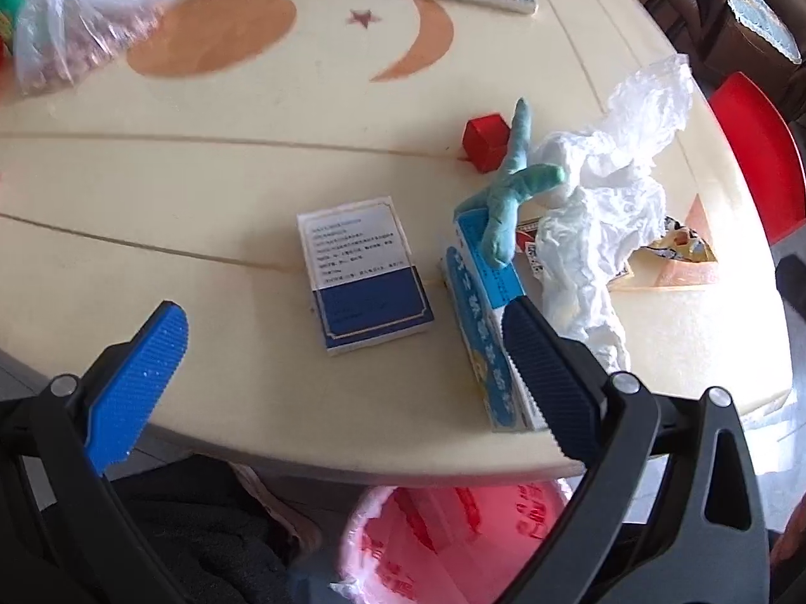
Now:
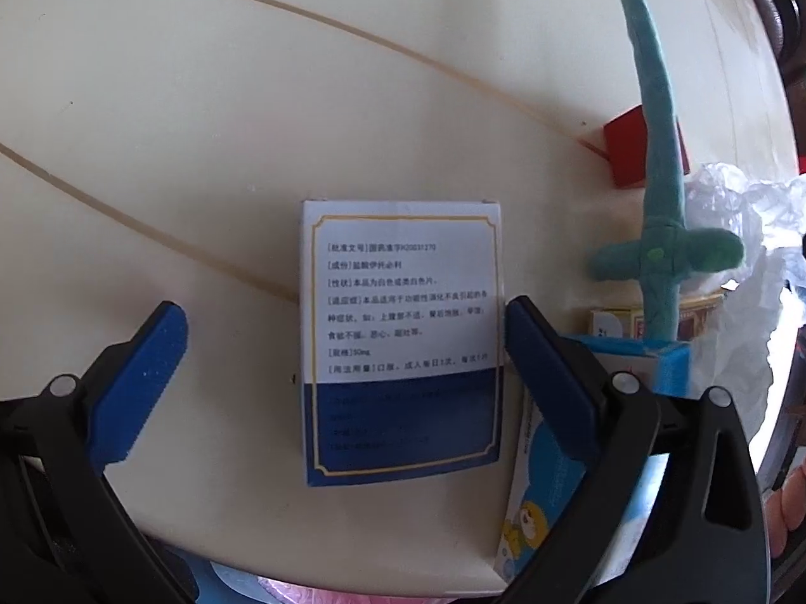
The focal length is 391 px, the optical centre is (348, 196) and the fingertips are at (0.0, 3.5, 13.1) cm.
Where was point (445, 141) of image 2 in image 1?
[366, 182]
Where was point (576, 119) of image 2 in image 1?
[441, 147]
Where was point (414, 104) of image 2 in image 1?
[346, 170]
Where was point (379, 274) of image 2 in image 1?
[336, 237]
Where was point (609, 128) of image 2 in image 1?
[464, 142]
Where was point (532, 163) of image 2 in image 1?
[419, 178]
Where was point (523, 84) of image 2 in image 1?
[405, 141]
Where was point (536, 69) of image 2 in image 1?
[412, 130]
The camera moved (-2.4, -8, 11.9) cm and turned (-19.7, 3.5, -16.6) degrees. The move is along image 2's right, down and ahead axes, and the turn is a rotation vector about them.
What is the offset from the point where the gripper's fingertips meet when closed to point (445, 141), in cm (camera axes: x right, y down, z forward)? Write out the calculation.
Match in image 1: (366, 182)
Lens distortion: small
Without the rotation = (366, 182) rotated by (19.7, -3.5, 16.6) degrees = (367, 45)
Disparity in y = 45 − 141 = -96 px
Pixels from centre = 45 − 196 = -151 px
Depth = (focal length × move down − pixels from centre × move ahead) / disparity = (391 × (-8) − (-151) × 11.9) / (-96) = (-3128 − (-1796.9)) / (-96) = -1331.1 / (-96) = 13.9 cm
Right of the camera ≈ 3.6 cm
Down from the camera ≈ -2.0 cm
From the fingertips = (right, down, depth) − fingertips = (3.6, -2.0, 13.9) − (0.0, 3.5, 13.1) = (3.6, -5.5, 0.8) cm
Between the fingers? no
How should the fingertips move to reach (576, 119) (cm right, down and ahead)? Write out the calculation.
Match in image 1: (441, 147)
Lens distortion: too large to triangulate
Depth ≈ 15.0 cm
Right of the camera ≈ 10.1 cm
Down from the camera ≈ -3.4 cm
From the fingertips = (right, down, depth) − fingertips = (10.1, -3.4, 15.0) − (0.0, 3.5, 13.1) = (10.1, -6.9, 1.9) cm
Between the fingers? no
